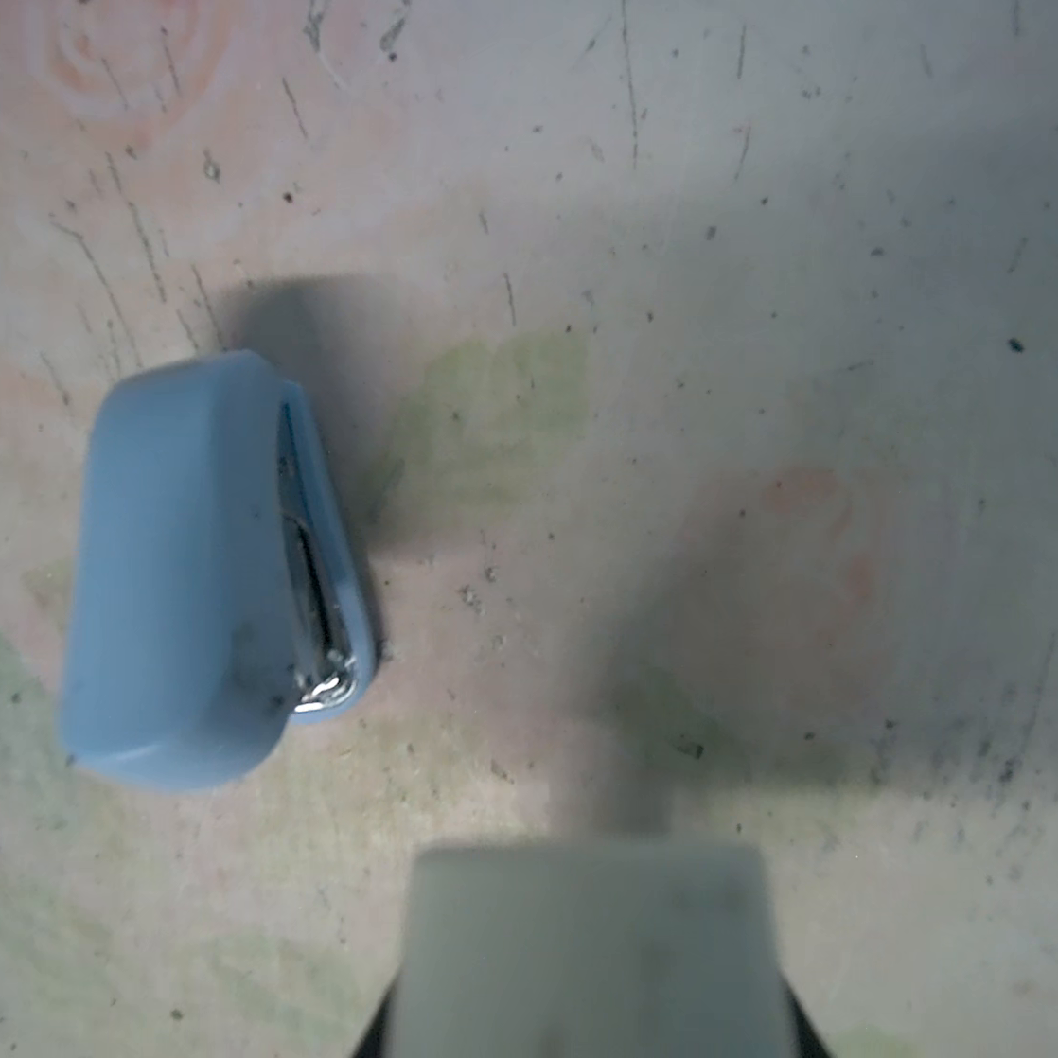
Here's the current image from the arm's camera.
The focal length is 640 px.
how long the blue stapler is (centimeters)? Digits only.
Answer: 6.1
